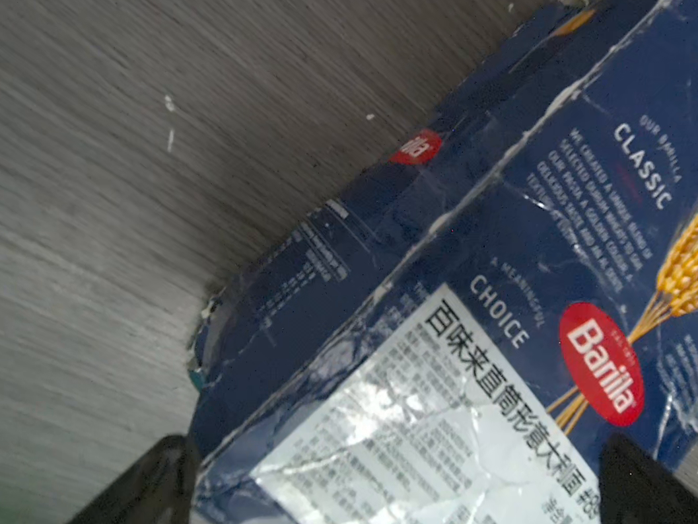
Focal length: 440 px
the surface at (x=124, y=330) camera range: 16.0 centimeters
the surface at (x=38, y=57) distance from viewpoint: 13.1 centimeters
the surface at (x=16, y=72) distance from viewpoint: 13.1 centimeters
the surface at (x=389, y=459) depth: 11.3 centimeters
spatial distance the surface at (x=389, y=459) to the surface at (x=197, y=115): 11.3 centimeters
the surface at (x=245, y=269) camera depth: 16.0 centimeters
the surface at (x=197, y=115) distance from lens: 14.6 centimeters
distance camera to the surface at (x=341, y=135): 16.1 centimeters
